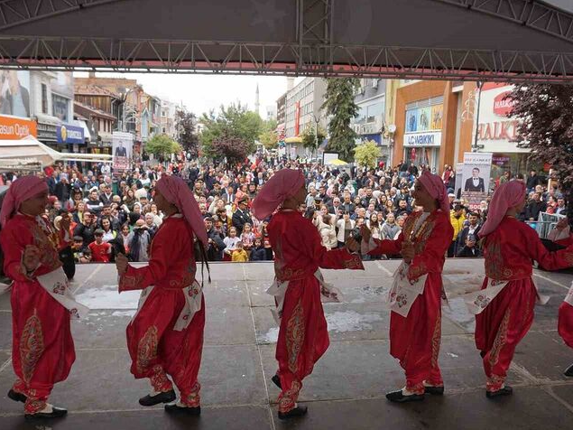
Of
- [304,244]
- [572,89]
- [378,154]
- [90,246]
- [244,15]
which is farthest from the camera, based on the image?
[378,154]

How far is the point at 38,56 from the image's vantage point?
7.48 meters

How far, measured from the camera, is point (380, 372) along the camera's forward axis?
4.22 meters

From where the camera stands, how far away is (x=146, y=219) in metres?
9.44

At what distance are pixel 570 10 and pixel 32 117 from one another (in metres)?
27.2

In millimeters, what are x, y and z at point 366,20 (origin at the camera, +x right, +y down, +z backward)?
(1100, -2663, -7141)

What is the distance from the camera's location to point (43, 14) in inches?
268

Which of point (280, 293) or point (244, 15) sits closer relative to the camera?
point (280, 293)

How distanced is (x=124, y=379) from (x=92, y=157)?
11.1 m

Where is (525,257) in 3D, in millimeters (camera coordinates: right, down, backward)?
(1694, 304, -3667)

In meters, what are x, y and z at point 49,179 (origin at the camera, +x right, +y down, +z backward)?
(-7.39, -1.11, -16.08)

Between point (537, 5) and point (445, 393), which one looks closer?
point (445, 393)

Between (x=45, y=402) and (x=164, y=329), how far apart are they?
963 millimetres

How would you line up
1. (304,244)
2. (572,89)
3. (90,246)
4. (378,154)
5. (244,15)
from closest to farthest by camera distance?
1. (304,244)
2. (244,15)
3. (90,246)
4. (572,89)
5. (378,154)

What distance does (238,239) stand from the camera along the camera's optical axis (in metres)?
9.44

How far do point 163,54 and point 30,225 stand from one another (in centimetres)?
519

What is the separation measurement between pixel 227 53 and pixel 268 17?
97 cm

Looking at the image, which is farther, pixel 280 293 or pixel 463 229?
pixel 463 229

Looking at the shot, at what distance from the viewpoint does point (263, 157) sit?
191 ft

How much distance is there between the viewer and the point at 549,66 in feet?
25.8

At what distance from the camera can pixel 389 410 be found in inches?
140

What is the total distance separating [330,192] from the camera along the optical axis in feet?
51.9

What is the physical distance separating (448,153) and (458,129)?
134 centimetres
